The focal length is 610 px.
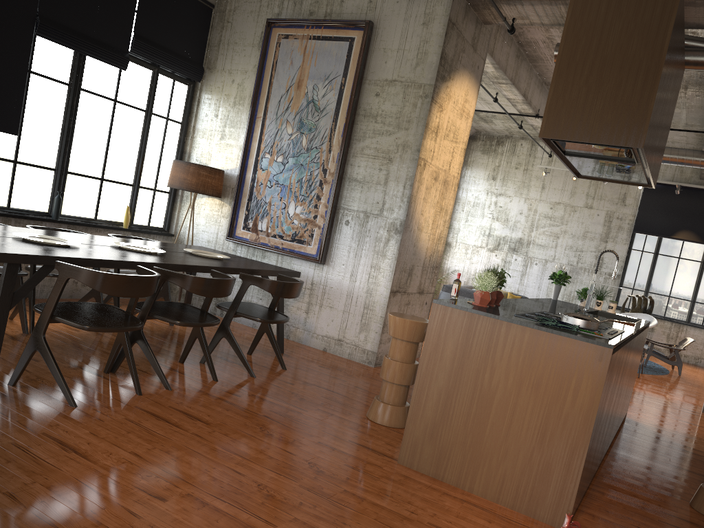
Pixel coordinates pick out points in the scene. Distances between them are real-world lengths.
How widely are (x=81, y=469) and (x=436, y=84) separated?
5766mm

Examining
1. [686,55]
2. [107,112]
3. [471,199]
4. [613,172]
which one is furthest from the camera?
[471,199]

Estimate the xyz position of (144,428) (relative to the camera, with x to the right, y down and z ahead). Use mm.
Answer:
(-1433, 1003, 4213)

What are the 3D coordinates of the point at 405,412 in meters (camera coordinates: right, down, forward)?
(0.47, 1.15, 5.43)

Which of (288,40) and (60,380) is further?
(288,40)

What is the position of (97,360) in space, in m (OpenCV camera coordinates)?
(-2.31, 0.70, 5.54)

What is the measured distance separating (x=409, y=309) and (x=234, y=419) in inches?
152

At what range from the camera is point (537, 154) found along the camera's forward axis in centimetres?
1763

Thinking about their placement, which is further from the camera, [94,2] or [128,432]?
[94,2]

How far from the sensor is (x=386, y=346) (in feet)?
25.6

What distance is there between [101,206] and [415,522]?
20.8 ft

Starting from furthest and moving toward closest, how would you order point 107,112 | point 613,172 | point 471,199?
point 471,199 → point 107,112 → point 613,172

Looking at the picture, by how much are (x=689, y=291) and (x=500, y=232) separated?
5.21m

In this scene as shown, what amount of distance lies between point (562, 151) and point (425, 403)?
6.95 feet

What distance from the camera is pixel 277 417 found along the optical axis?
16.4ft

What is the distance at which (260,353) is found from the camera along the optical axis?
712cm

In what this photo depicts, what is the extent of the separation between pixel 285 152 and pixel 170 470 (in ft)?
17.7

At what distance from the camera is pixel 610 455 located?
5.91 m

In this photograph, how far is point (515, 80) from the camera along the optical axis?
10.7m

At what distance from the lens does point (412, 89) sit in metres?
7.42

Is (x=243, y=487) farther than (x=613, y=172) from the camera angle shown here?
No

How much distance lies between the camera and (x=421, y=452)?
4.46m

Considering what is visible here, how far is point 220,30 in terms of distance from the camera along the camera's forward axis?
8908mm
